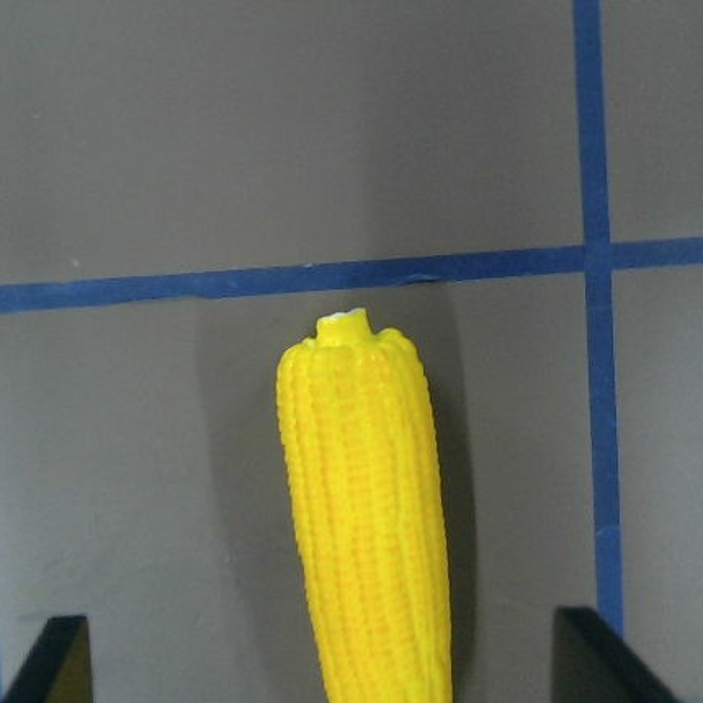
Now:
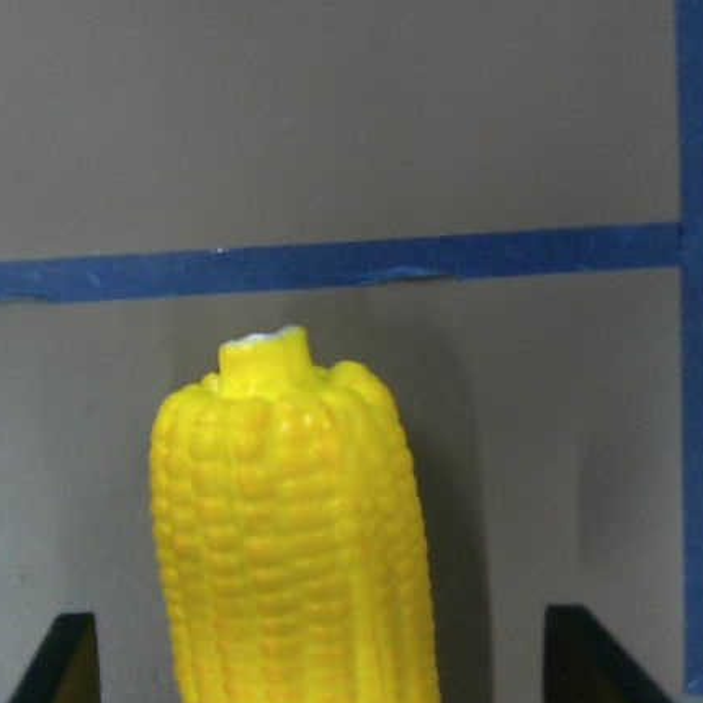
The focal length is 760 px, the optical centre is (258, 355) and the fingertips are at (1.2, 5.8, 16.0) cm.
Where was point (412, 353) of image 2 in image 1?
[425, 325]
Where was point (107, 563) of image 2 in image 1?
[238, 458]
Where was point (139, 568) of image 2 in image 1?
[256, 463]
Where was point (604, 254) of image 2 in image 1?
[538, 265]
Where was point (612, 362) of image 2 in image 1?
[545, 331]
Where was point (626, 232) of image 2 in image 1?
[552, 252]
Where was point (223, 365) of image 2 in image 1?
[319, 330]
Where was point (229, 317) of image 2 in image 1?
[313, 306]
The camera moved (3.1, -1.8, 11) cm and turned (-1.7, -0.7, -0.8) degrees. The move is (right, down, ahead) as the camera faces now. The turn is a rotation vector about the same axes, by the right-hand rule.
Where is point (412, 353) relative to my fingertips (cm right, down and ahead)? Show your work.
In image 1: (425, 325)
Lens distortion: too large to triangulate
Estimated depth ~ 16.9 cm
Right of the camera = (x - centre x) * depth / focal length = (412 - 258) * 16.9 / 760 = 3.4 cm
Down from the camera = (y - centre y) * depth / focal length = (353 - 355) * 16.9 / 760 = 0.0 cm
Offset = (right, down, depth) - fingertips = (3.4, 0.0, 16.9) - (1.2, 5.8, 16.0) = (2.2, -5.8, 0.9) cm
If I closed now, would that point be between the fingertips? no
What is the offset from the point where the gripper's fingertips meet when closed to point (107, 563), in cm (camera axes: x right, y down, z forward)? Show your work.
In image 1: (238, 458)
Lens distortion: small
With the camera's turn undone = (238, 458) rotated by (1.7, 0.7, 0.8) degrees = (246, 435)
Disparity in x = 246 - 107 = 139 px
Pixels from centre = 246 - 258 = -12 px
Depth = (focal length * move right - pixels from centre * move ahead) / disparity = (760 * 3.1 - (-12) * 11) / 139 = (2356 - (-132)) / 139 = 2488 / 139 = 17.9 cm
Right of the camera = (x - centre x) * depth / focal length = (107 - 258) * 17.9 / 760 = -3.6 cm
Down from the camera = (y - centre y) * depth / focal length = (563 - 355) * 17.9 / 760 = 4.9 cm
Offset = (right, down, depth) - fingertips = (-3.6, 4.9, 17.9) - (1.2, 5.8, 16.0) = (-4.8, -0.9, 1.9) cm
If I closed now, would that point be between the fingertips? no
